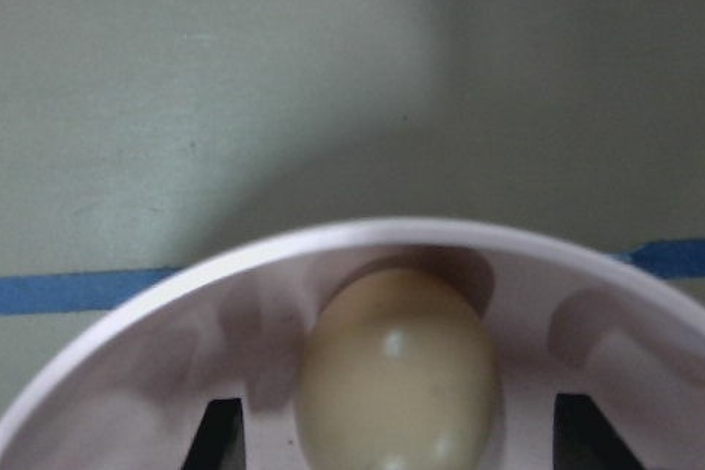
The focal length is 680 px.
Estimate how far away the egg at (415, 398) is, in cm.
14.2
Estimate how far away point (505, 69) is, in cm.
16.4
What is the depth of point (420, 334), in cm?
13.9
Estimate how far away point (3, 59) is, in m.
0.164
